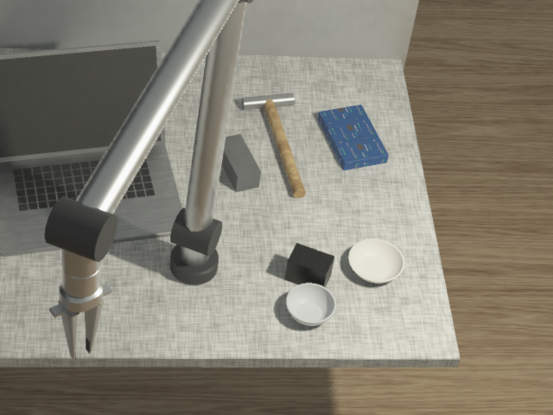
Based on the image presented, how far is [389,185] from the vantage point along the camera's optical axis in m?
2.620

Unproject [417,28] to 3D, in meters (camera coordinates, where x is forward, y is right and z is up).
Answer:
(3.953, 0.435, 0.549)

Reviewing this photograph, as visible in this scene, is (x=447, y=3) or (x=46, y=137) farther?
(x=447, y=3)

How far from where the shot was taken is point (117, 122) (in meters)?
2.575

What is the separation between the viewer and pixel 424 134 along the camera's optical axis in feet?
11.926

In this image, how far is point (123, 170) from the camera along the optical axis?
1769 mm

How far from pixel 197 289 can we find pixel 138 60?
48.3 centimetres

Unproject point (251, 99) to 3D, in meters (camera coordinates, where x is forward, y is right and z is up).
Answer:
(2.716, -0.054, 0.227)

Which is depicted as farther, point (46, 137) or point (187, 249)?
point (46, 137)

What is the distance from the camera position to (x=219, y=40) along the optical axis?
6.768 feet

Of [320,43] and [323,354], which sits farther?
[320,43]

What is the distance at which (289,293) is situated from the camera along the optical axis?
2362mm

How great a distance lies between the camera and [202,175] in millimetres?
2236

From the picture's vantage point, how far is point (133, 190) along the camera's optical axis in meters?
2.527

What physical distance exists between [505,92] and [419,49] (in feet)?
0.969

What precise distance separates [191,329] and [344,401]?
0.773 meters

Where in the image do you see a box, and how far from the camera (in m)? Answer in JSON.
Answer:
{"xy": [352, 137], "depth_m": 2.669}

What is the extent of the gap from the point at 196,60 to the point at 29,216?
0.701m

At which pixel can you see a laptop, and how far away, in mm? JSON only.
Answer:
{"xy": [71, 137], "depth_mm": 2563}
